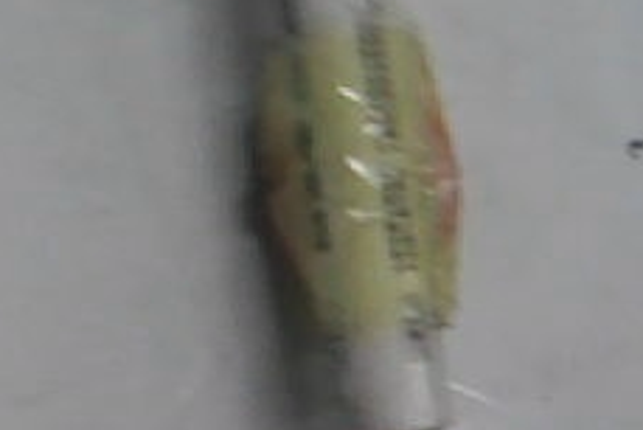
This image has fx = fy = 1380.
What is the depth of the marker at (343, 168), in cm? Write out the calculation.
Real size ≈ 2.6 cm
Opposite edges: (267, 188), (449, 142)
Size in the image = √((449 - 267)² + (188 - 142)²) = 188 px
Depth = focal length × real size / size in the image = 1380 × 2.6 / 188 = 19.1 cm
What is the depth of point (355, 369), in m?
0.184
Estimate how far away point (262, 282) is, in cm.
20.5
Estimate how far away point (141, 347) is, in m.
0.198
